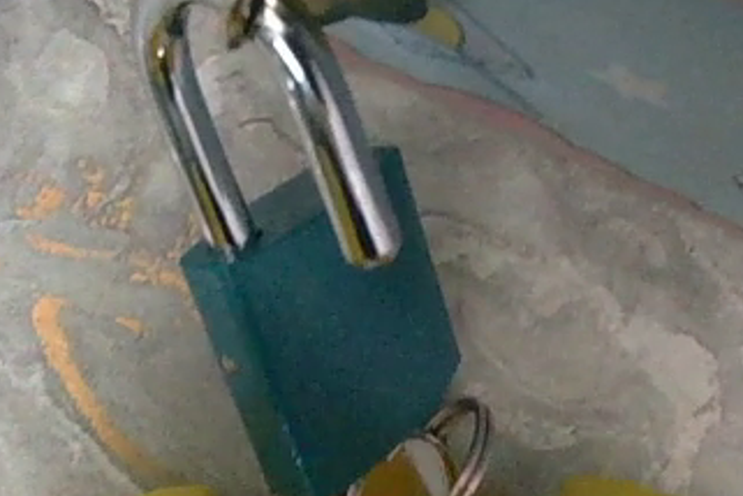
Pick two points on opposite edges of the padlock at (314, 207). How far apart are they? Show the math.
Real span ≈ 2.1 cm
Opposite edges: (202, 241), (408, 179)
Span in the image = √((408 - 202)² + (241 - 179)²) = 215 px
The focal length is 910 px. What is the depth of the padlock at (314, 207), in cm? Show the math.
Distance = focal length · real span / span in the image = 910 · 2.1 / 215 = 8.9 cm
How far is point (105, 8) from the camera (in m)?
0.100
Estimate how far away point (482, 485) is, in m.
0.099
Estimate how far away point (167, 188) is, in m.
0.099
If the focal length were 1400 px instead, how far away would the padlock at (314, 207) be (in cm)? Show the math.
Distance = focal length · real span / span in the image = 1400 · 2.1 / 215 = 13.7 cm
